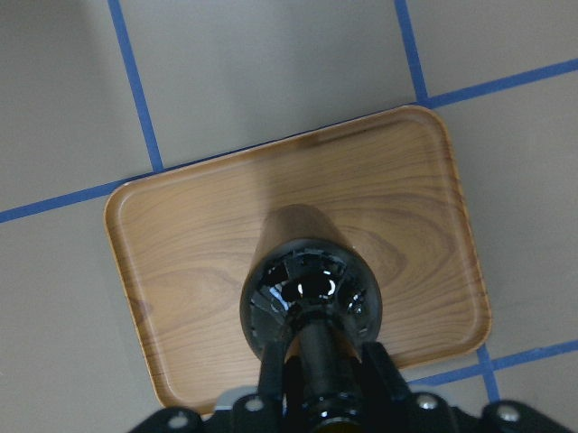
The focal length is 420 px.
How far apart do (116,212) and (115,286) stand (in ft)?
0.227

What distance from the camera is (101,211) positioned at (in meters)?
0.383

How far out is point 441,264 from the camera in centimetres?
37.0

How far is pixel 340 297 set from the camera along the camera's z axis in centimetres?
19.5

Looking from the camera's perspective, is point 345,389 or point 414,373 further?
point 414,373

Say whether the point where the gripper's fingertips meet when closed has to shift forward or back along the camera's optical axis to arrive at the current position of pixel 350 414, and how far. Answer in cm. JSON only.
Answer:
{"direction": "back", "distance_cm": 4.3}

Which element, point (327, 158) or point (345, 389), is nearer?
point (345, 389)

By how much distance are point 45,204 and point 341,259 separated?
0.313 meters

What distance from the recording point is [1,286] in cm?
39.3

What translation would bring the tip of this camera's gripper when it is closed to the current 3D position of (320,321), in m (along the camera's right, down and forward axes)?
(-0.001, -0.015, 0.011)

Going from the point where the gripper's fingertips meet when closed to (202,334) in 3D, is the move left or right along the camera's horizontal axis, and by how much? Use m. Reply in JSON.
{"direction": "left", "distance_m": 0.095}

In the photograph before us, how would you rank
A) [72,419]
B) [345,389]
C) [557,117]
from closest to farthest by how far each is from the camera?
[345,389] → [557,117] → [72,419]

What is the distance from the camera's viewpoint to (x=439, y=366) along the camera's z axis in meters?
0.380

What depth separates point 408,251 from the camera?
1.215 feet

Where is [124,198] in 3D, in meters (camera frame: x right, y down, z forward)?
(-0.153, -0.015, 0.379)

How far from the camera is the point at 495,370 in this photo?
0.378 m

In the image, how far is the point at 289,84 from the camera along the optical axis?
1.209 ft

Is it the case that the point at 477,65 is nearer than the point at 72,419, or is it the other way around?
the point at 477,65

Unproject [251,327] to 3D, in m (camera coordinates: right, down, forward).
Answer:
(-0.020, 0.054, 0.202)

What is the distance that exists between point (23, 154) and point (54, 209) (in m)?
0.058

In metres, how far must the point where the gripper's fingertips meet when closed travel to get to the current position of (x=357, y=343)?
0.035

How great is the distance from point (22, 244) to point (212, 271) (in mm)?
182

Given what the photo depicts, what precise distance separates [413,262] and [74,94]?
0.340 meters

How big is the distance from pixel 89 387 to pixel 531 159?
45.5 centimetres

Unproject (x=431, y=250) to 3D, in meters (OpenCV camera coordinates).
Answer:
(0.122, 0.031, 0.369)

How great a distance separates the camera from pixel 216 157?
37.4cm

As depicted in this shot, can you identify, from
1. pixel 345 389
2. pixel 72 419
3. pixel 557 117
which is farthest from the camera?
pixel 72 419
